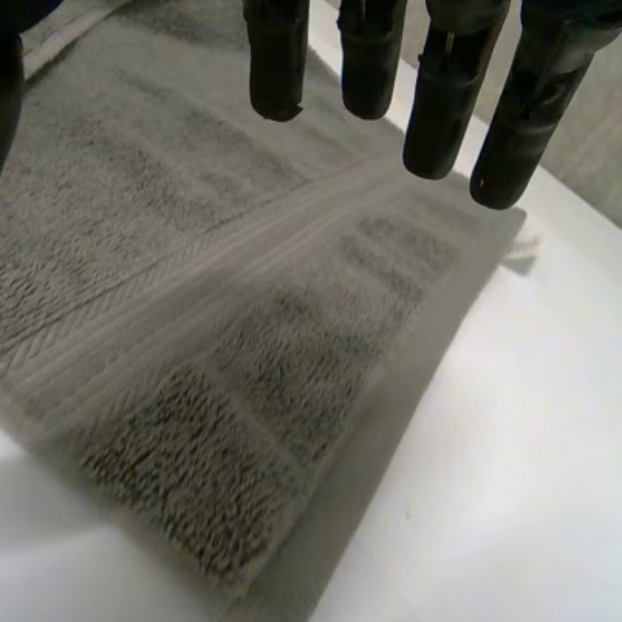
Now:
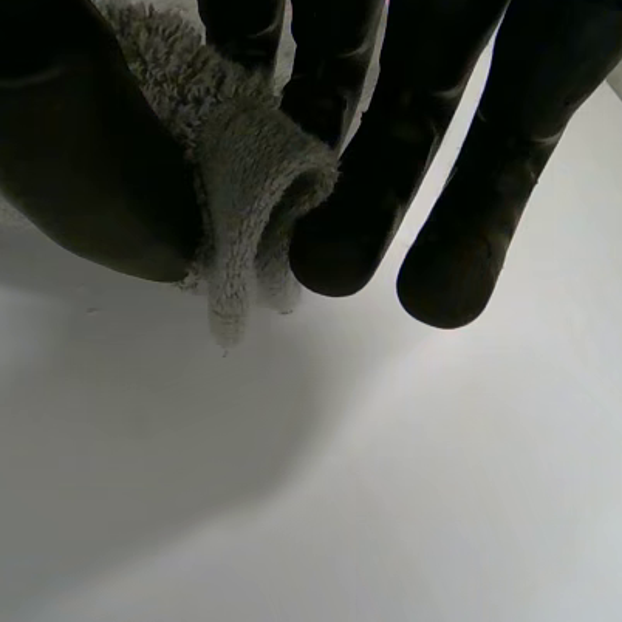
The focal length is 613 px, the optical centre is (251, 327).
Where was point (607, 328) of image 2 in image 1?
out of view
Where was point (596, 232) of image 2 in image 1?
out of view
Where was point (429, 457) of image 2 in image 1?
out of view
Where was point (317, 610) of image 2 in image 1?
out of view
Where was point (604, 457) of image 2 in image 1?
out of view
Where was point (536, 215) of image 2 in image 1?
out of view
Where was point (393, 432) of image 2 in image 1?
out of view
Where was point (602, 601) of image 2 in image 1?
out of view
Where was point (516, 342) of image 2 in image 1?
out of view
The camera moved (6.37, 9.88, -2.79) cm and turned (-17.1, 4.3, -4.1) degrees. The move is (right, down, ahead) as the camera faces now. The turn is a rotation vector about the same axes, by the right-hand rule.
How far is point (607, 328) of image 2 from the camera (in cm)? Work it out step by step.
In image 1: out of view, so can't triangulate
Depth by eye ≈ 31.1 cm
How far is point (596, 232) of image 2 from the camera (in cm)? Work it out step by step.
In image 1: out of view, so can't triangulate
Depth by eye ≈ 36.0 cm
